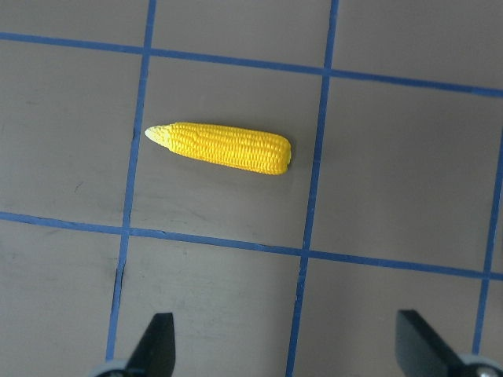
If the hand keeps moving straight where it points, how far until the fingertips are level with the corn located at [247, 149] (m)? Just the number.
0.283
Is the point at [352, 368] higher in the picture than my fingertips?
no
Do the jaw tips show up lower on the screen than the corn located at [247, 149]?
yes
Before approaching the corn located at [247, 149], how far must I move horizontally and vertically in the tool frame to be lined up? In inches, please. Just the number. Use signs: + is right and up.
(-0.8, 3.0)
